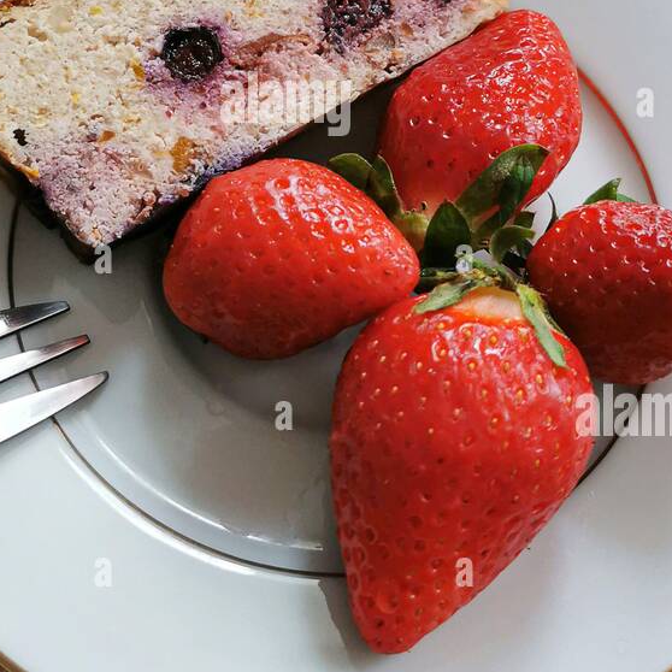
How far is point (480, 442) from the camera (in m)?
0.234
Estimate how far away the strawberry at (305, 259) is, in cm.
25.1
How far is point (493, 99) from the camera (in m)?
0.271
